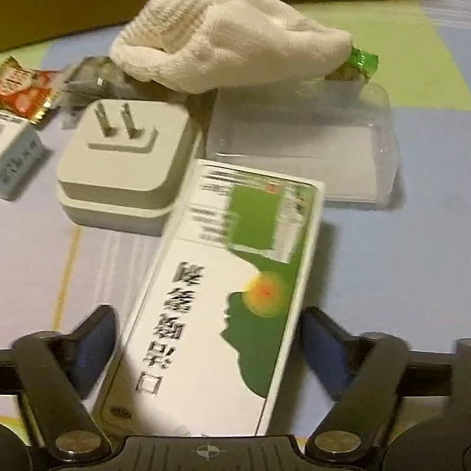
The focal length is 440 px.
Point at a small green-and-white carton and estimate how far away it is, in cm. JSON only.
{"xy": [200, 361], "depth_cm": 14.6}
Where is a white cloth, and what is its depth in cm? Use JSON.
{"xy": [206, 33], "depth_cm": 17.6}
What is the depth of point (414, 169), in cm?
21.3
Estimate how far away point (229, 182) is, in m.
0.185
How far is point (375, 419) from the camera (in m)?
0.063
